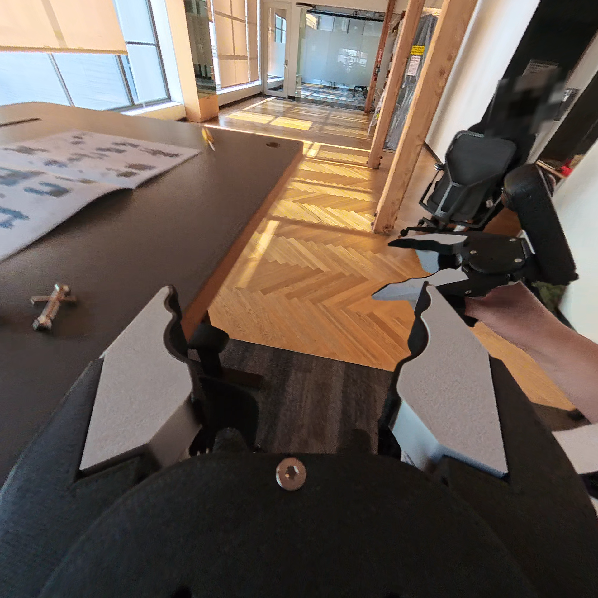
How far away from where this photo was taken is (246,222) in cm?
31.1

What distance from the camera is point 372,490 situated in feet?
0.156

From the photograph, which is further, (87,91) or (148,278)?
(87,91)

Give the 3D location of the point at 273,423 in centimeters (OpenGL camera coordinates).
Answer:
(-12.8, -62.1, -125.1)

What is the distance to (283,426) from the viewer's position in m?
1.245

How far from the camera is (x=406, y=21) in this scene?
10.348 ft

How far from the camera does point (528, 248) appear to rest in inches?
10.15

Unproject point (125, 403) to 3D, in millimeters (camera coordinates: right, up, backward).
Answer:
(-47, -28, -68)

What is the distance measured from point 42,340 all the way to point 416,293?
0.325 meters

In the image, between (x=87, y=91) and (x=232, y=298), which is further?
(x=87, y=91)

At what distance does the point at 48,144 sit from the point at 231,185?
1.124 ft

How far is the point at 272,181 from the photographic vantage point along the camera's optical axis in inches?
16.30

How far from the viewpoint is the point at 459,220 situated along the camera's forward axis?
7.432 feet

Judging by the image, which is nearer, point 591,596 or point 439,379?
point 591,596

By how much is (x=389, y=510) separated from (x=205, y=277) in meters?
0.221

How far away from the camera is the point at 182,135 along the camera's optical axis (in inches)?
21.46

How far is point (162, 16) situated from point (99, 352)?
7101 mm
